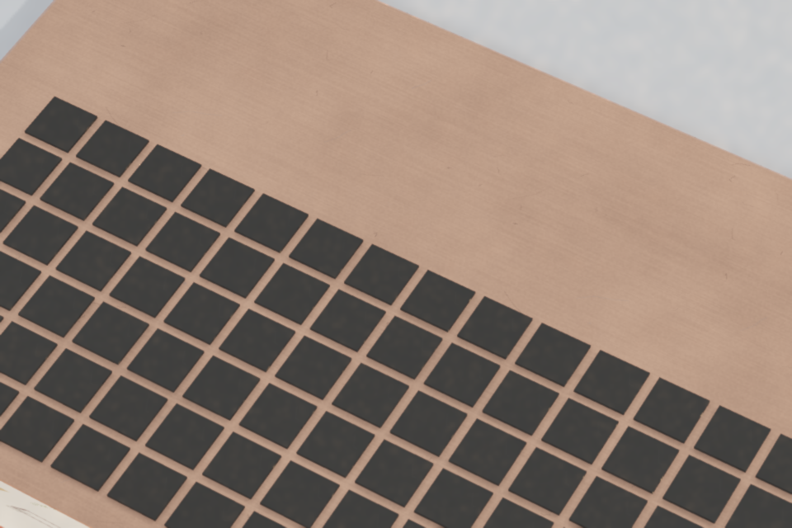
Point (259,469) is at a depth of 29.5 inches.
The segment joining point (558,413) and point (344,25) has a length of 6.3 inches.
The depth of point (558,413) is 29.9 inches.
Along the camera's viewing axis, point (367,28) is 33.3 inches out.
